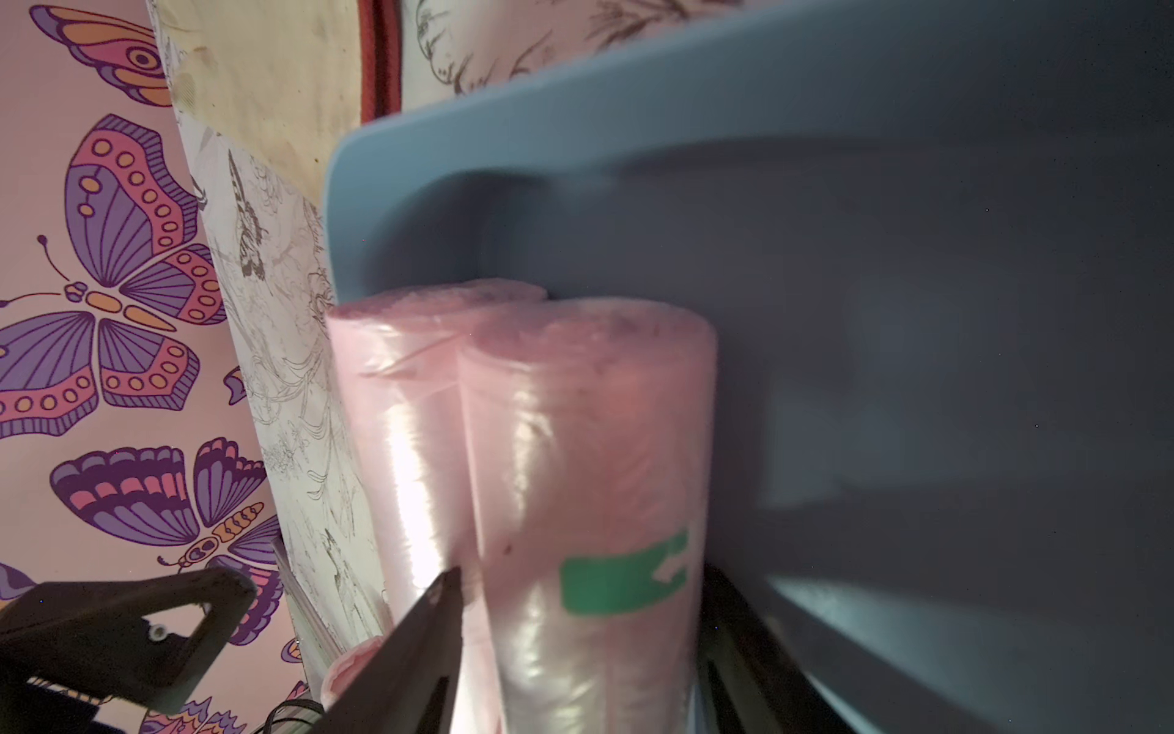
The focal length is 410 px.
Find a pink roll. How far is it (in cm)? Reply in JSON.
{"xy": [581, 444], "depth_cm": 5.9}
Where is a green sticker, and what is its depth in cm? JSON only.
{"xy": [609, 585], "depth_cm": 6.5}
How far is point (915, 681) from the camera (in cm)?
7.6
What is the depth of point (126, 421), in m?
0.42
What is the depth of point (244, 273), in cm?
32.3
